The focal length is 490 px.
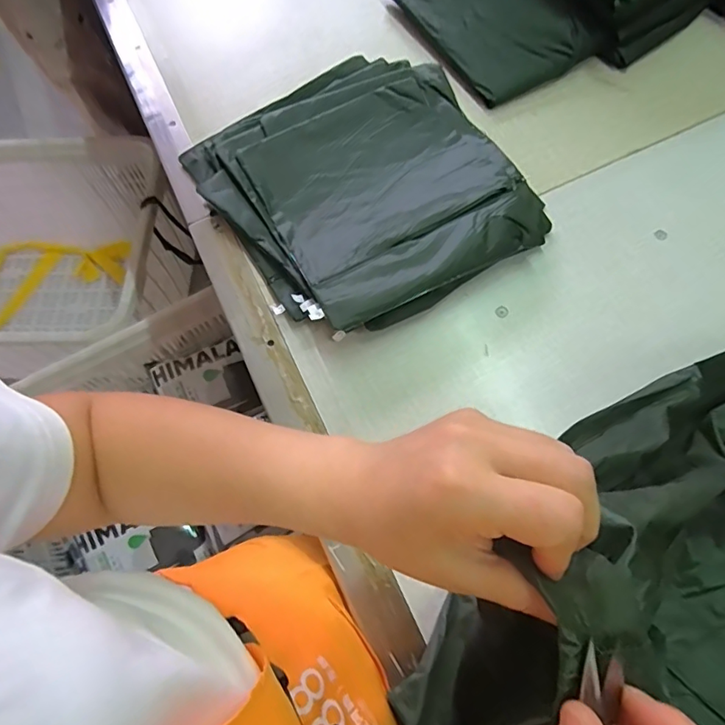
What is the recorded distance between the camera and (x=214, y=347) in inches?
44.09

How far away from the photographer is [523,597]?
0.619 feet

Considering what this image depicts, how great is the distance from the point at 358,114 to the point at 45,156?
40.40 inches

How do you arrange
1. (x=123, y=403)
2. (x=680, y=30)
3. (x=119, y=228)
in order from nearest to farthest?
(x=123, y=403), (x=680, y=30), (x=119, y=228)

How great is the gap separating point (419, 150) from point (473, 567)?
56.5cm

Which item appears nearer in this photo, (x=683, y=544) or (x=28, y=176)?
(x=683, y=544)

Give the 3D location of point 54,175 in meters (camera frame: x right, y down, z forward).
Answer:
(-0.832, -0.506, 1.317)

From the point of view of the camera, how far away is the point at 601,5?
2.064 ft

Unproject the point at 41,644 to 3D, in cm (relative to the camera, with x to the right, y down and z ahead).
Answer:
(-11.4, 10.0, 17.3)

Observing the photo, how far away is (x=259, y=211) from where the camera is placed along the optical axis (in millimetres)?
603

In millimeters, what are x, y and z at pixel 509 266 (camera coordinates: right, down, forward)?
(173, -113, 573)

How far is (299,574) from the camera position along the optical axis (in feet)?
1.486

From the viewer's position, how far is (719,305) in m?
0.542

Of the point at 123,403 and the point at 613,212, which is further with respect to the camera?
the point at 613,212

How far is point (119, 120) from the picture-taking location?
131.9 centimetres

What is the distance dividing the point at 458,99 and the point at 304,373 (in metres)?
0.438

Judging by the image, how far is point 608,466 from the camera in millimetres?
287

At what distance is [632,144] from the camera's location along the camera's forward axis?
63.3 cm

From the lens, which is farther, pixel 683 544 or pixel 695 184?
pixel 695 184

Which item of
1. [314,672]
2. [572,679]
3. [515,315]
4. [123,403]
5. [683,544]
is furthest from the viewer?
[515,315]

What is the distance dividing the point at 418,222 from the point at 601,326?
0.235 m

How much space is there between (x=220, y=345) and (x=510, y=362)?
0.765m

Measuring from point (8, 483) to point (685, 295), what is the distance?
0.635 meters
